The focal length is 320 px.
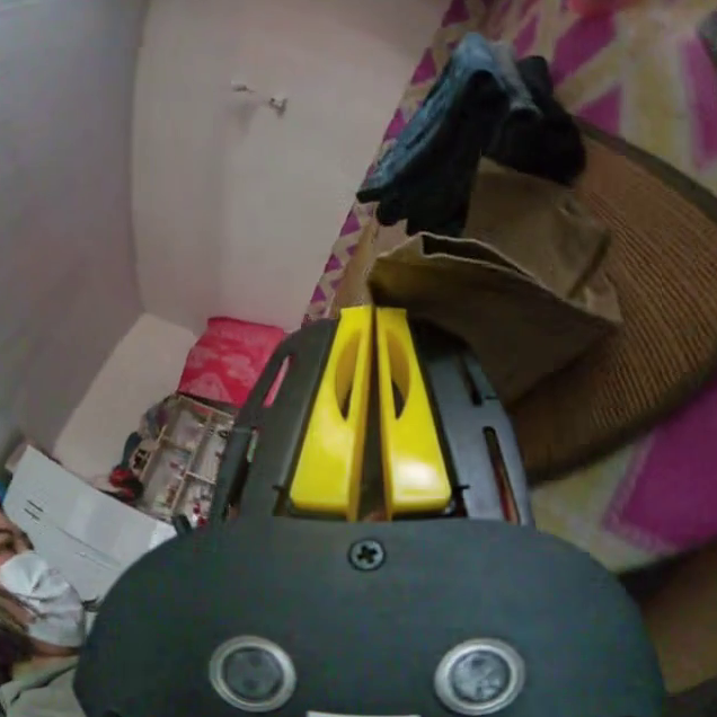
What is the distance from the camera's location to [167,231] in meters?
2.67

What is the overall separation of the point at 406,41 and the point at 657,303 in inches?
79.79

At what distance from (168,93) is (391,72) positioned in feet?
5.56

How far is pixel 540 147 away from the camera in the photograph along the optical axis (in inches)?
13.34

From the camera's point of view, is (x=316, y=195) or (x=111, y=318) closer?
(x=316, y=195)

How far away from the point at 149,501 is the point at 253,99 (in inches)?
142.23

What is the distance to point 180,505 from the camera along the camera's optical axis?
291.6 centimetres

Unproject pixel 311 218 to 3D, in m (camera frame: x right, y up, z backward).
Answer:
(-0.385, 1.093, -2.357)

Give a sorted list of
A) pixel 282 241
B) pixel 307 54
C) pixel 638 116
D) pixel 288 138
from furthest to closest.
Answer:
pixel 282 241 → pixel 288 138 → pixel 307 54 → pixel 638 116

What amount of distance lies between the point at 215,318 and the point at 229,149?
1987 millimetres

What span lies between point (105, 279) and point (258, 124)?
2.30 m

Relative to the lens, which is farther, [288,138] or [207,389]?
[207,389]

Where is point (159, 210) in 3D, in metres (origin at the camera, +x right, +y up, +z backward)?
(-1.914, 1.316, -2.488)

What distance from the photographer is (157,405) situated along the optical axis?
315.6 cm

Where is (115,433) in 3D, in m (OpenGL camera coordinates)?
(-2.655, -0.908, -2.947)

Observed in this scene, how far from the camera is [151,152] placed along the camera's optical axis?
202.9cm

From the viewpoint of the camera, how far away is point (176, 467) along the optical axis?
3059mm

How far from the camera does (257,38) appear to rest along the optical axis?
1.31 metres

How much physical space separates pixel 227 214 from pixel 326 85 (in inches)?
54.89

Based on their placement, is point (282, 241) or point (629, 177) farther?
point (282, 241)

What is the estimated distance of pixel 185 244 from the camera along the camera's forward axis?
2.77 m

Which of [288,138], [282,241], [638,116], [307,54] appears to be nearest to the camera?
[638,116]

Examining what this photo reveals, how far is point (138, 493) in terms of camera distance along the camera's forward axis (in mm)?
2582
